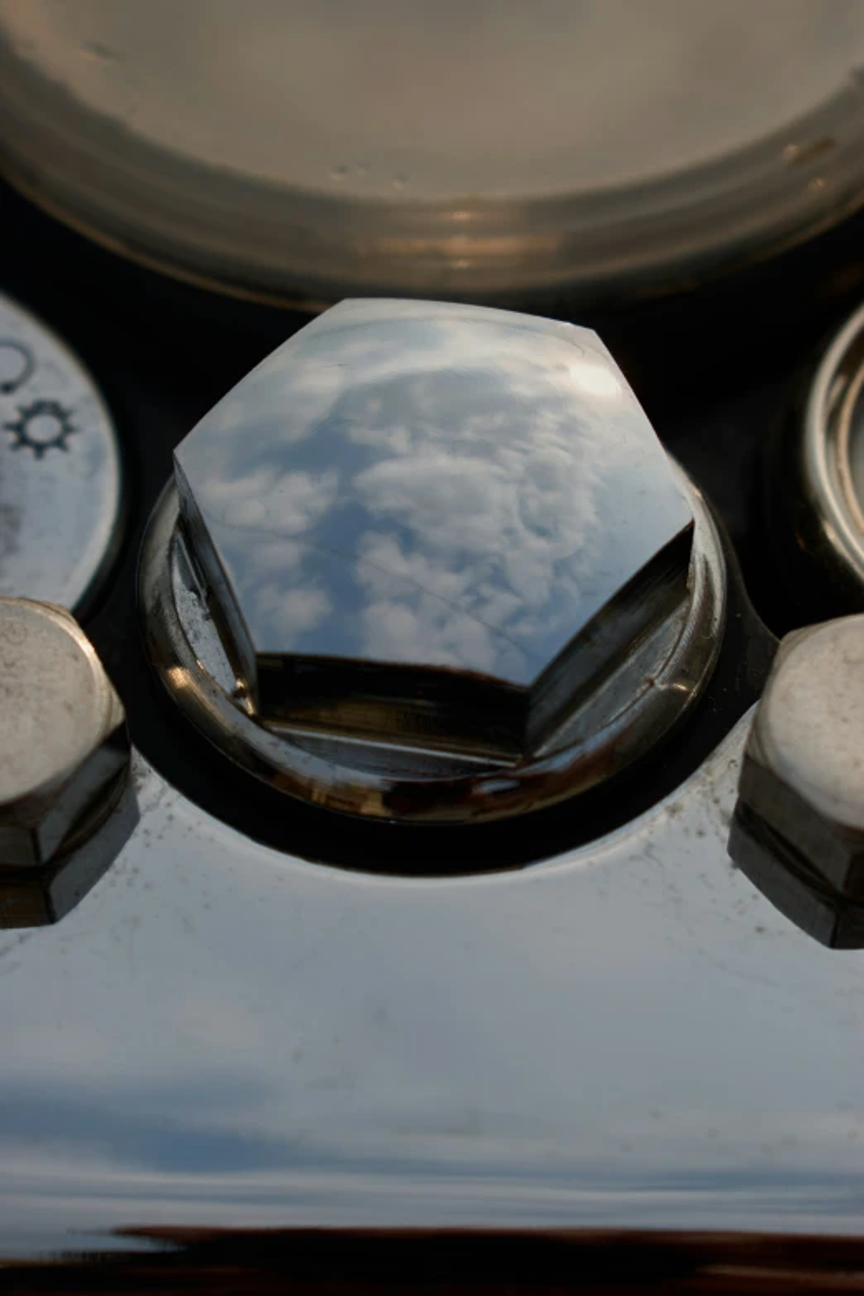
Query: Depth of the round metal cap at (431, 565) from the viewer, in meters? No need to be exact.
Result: 0.15 meters
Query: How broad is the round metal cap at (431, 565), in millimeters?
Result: 39 millimeters
